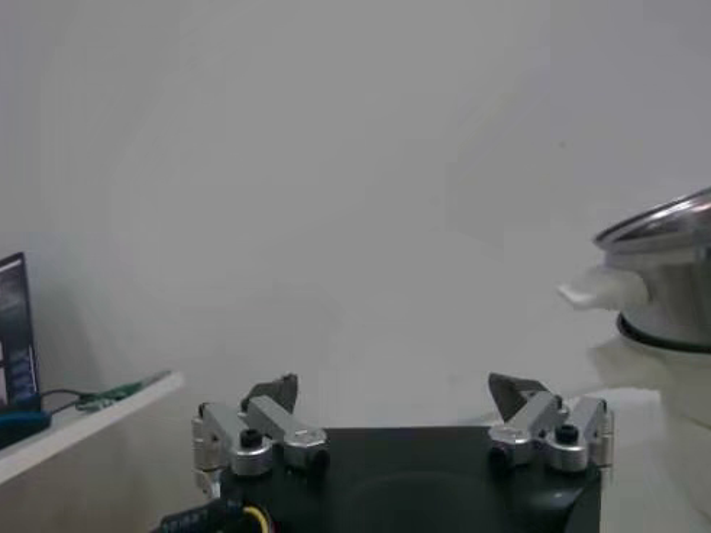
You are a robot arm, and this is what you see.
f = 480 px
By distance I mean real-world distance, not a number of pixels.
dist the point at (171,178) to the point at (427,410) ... 50.7 centimetres
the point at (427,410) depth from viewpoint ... 67.8 centimetres
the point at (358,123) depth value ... 66.0 centimetres
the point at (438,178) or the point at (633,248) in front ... the point at (633,248)
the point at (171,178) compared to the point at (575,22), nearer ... the point at (575,22)
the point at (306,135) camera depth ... 67.4 centimetres
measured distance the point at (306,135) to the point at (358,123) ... 7.6 centimetres
